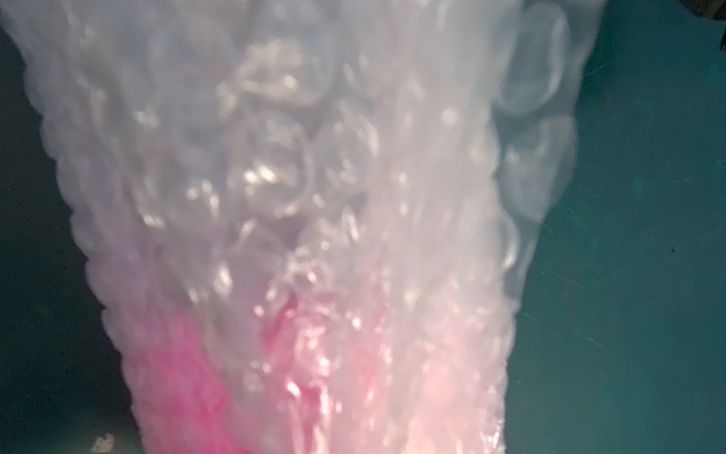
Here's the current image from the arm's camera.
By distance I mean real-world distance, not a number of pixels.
Prompt: How far are the point at (636,198) and the point at (625,72) from each other? A rough figure will do.
Response: 6 centimeters.

Prompt: In terms of depth, which comes first from the camera: the point at (625,72) or the point at (126,411)?
Response: The point at (126,411).

Prompt: i need the depth for the point at (702,77)
A rough figure will do.
Response: 32 centimeters.

Prompt: What is the depth value of the point at (636,198)? A rough figure will do.
Response: 28 centimeters.

Prompt: What's the 3D distance the point at (702,77) to the point at (675,133)? A rough figure will do.
Response: 5 centimeters.

Prompt: Camera-to-point at (632,228) range? A rough figure will do.
Response: 28 centimeters.

Prompt: For this image, determine the depth of the point at (675,133). A rough figure will do.
Response: 30 centimeters.

